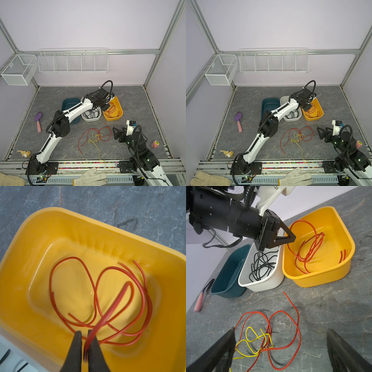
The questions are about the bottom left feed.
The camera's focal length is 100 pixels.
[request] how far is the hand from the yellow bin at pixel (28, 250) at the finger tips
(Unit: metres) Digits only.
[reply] 0.144
